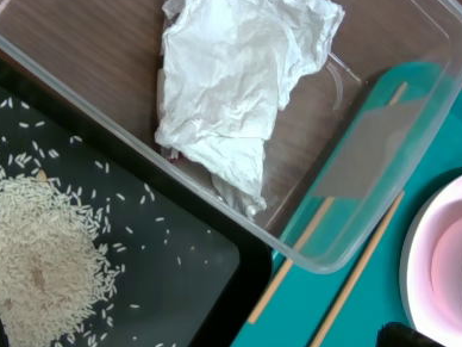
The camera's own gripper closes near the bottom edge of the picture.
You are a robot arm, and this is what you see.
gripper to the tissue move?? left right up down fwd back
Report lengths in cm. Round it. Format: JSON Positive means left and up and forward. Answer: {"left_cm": -4, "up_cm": 6, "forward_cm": 21}
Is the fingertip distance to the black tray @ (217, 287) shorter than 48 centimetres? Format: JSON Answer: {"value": true}
